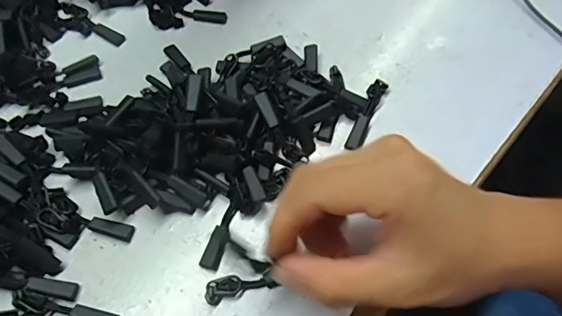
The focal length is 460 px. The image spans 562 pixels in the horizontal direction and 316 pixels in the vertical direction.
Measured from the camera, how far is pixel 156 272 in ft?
0.811

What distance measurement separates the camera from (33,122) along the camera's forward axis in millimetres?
290

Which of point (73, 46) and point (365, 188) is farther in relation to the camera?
point (73, 46)

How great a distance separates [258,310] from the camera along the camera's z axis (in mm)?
237

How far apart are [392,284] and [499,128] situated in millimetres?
157

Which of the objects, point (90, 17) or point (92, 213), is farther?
point (90, 17)

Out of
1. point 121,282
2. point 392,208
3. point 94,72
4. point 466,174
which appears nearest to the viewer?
point 392,208

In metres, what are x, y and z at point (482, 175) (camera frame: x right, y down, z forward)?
(0.120, 0.011, 0.276)

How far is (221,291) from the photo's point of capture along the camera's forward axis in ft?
0.777

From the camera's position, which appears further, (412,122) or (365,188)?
(412,122)

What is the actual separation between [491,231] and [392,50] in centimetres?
17.2

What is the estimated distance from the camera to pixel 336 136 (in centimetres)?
28.9

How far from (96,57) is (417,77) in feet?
0.713

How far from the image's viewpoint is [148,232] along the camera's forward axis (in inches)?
10.14

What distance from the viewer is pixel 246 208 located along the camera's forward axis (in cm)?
25.8

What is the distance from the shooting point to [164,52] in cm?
31.8

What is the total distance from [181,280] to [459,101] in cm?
20.4

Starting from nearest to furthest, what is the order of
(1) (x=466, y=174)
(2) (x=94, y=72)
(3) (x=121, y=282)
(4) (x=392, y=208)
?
(4) (x=392, y=208) < (3) (x=121, y=282) < (1) (x=466, y=174) < (2) (x=94, y=72)

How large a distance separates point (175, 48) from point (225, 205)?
12.4 centimetres

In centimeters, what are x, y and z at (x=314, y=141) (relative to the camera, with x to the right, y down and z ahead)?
(2.0, -1.0, 28.5)

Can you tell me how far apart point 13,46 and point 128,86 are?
8.1cm

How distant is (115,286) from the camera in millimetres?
244

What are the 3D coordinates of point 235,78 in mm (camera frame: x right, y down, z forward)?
(-28, -49, 284)
